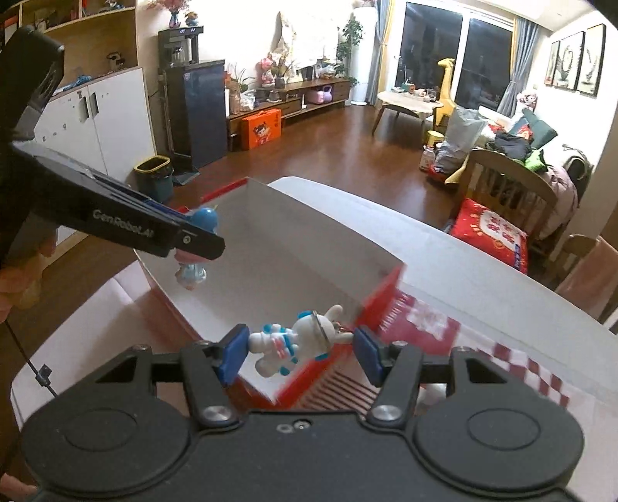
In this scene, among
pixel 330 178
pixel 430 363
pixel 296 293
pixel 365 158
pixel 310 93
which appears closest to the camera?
pixel 430 363

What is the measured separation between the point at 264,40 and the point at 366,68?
2163 mm

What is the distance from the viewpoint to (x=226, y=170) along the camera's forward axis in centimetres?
223.8

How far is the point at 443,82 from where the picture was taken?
11.283 feet

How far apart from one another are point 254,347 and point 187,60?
2.586 meters

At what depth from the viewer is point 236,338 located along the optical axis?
4.53 inches

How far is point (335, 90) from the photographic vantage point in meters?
3.517

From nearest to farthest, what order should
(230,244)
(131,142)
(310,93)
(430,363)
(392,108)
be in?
(430,363)
(230,244)
(131,142)
(392,108)
(310,93)

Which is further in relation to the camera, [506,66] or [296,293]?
[506,66]

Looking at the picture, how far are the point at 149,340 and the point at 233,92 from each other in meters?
2.547

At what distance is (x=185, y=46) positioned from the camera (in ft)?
5.583

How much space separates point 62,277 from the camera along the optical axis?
126.8 centimetres

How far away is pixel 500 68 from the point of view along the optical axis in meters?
2.776

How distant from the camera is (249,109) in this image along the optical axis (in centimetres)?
242.0

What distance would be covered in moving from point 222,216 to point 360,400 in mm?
331

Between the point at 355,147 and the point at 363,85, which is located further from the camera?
the point at 363,85

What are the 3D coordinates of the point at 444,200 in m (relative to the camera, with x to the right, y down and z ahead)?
(1.155, -0.518, 2.114)

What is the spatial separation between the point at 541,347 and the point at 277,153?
252.6cm

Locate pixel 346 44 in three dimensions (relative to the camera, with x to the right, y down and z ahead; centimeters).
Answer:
(64.6, -325.0, 333.5)

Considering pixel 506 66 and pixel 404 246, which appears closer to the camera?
pixel 404 246

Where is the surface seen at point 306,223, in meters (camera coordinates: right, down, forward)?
(0.004, -0.057, 0.399)

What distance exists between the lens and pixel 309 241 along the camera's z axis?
16.20 inches

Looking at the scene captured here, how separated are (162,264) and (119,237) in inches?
12.26
